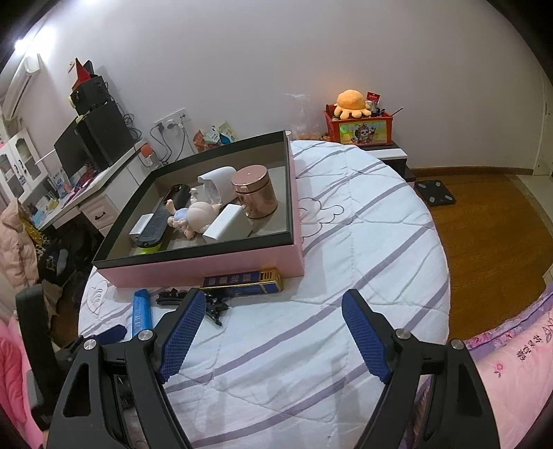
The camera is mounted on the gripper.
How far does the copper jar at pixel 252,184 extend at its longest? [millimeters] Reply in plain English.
67 millimeters.
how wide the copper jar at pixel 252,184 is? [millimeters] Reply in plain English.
Looks like 42 millimeters.
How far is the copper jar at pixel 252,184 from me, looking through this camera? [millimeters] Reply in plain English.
235 millimeters.
